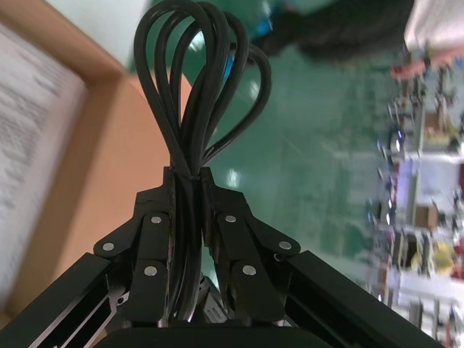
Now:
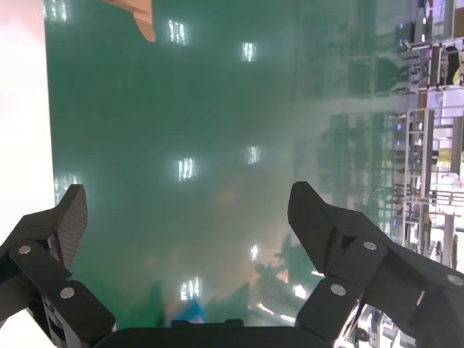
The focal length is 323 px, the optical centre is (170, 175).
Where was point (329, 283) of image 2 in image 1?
on the gripper
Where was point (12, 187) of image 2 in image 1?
out of view
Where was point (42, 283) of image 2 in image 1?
on the gripper
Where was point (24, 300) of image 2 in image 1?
on the gripper
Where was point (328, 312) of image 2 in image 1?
on the gripper
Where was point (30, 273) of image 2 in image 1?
on the gripper
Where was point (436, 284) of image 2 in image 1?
on the gripper
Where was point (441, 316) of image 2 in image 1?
on the gripper
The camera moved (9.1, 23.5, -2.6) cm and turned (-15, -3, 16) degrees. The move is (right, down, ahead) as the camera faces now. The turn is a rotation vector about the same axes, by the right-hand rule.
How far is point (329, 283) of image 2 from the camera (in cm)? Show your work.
Match in image 1: it moves with the camera, so can't triangulate
Depth by eye ≈ 8.3 cm
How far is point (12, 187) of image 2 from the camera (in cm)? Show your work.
Match in image 1: out of view, so can't triangulate
Depth by eye ≈ 34.3 cm
